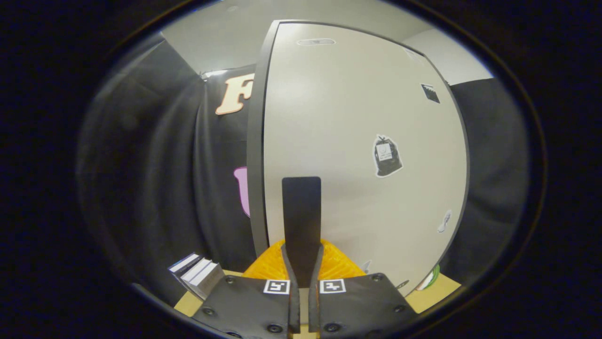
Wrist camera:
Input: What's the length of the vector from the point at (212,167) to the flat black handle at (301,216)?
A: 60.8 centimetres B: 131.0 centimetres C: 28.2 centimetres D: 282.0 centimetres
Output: A
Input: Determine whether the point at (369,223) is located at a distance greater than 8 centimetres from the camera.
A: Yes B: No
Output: A
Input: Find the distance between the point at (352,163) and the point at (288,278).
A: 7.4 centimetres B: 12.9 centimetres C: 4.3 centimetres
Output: B
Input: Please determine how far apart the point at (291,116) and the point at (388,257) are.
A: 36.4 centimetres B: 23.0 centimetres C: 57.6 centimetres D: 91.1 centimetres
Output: B
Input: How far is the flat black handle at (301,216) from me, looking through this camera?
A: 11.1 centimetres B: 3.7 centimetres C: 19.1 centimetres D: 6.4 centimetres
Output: A
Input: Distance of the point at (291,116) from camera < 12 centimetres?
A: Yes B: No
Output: B
